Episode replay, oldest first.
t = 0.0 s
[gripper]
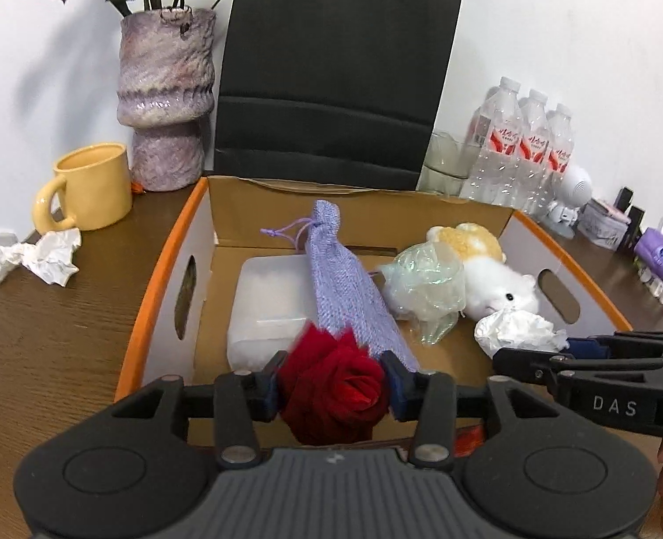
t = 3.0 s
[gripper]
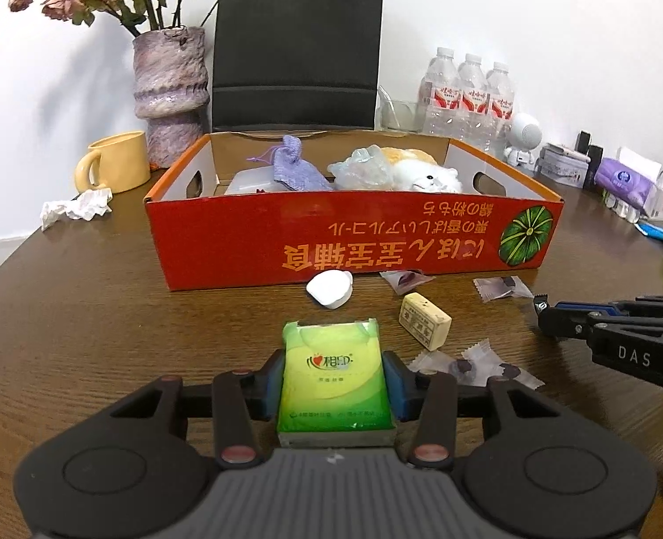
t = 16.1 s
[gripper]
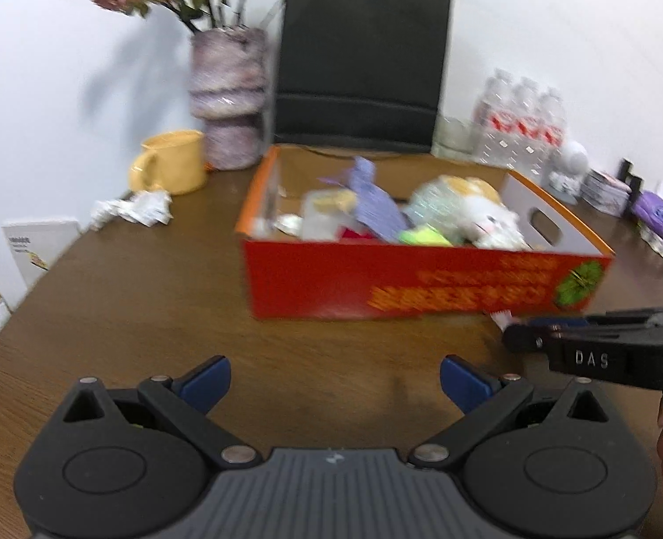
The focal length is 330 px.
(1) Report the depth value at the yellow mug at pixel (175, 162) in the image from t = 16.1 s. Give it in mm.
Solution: I'd estimate 406 mm.
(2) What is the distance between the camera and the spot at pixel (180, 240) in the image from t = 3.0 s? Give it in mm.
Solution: Looks like 198 mm.
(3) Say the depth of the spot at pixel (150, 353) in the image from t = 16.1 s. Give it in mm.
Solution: About 207 mm.
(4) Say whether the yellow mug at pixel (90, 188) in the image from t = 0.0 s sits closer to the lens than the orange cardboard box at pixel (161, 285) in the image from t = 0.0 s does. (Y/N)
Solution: N
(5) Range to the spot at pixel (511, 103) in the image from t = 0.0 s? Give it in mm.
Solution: The camera is 408 mm from the spot at pixel (511, 103) in the image from t = 0.0 s.
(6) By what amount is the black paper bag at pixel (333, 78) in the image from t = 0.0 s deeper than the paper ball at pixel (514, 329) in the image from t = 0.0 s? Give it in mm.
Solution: About 135 mm further away.
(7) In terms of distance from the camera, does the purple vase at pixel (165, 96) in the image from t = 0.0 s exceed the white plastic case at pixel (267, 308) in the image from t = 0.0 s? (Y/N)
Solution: Y
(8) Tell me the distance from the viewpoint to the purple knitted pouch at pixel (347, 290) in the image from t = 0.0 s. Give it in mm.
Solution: Looks like 202 mm.
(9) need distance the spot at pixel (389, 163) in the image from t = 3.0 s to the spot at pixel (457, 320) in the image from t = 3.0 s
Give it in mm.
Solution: My estimate is 182 mm.
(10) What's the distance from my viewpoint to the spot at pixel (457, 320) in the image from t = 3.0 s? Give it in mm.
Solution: Somewhere near 210 mm.
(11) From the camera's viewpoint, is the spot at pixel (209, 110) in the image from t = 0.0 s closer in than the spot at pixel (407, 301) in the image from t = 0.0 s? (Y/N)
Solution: N
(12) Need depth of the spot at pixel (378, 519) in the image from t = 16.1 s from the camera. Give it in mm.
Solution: The camera is 41 mm from the spot at pixel (378, 519) in the image from t = 16.1 s.
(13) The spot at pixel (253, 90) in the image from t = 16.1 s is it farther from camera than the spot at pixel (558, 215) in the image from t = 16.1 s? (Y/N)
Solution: Y
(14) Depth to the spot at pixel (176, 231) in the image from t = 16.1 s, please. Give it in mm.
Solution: Approximately 346 mm.
